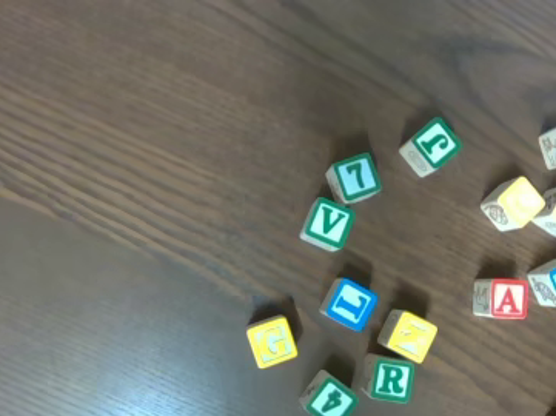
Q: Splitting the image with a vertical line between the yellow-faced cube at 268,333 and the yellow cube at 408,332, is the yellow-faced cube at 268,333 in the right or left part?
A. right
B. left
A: B
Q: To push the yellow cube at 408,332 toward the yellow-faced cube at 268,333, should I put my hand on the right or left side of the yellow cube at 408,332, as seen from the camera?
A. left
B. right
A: B
